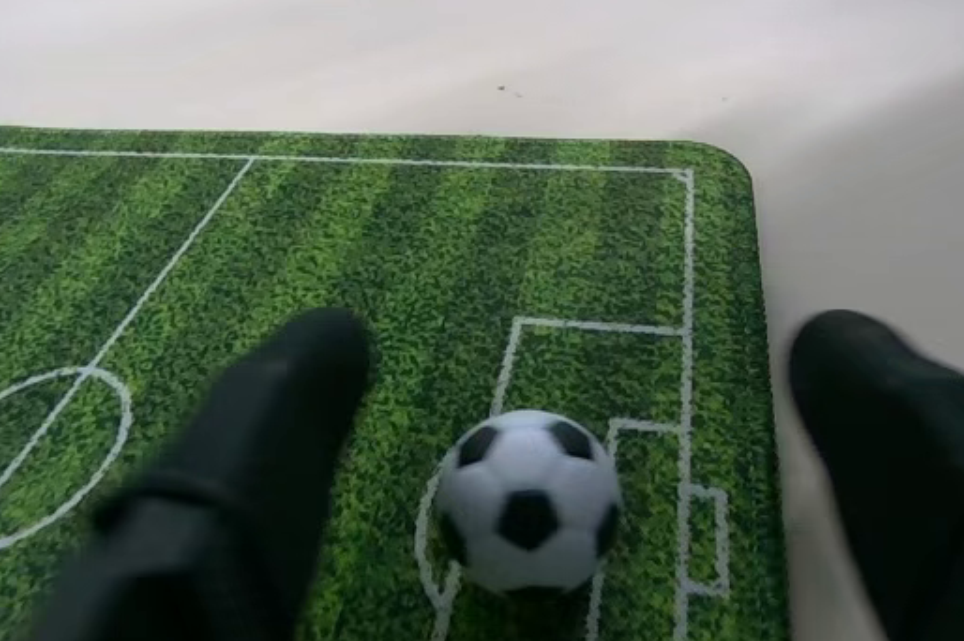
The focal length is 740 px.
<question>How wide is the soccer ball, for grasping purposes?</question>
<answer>Approximately 1.0 inches.</answer>
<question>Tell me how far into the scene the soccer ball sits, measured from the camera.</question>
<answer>I'd estimate 3.7 inches.</answer>
